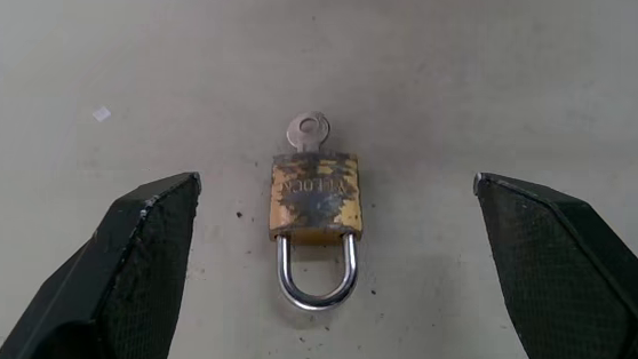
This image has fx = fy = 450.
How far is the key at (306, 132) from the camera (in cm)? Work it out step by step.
Actual size: about 1.3 cm
Endpoints: (286, 132), (328, 132)
Size in the image = 328 - 286 = 42 px
Distance = focal length * actual size / size in the image = 450 * 1.3 / 42 = 13.9 cm
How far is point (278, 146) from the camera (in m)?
0.134
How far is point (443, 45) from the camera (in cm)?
15.3
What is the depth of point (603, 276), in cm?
6.3
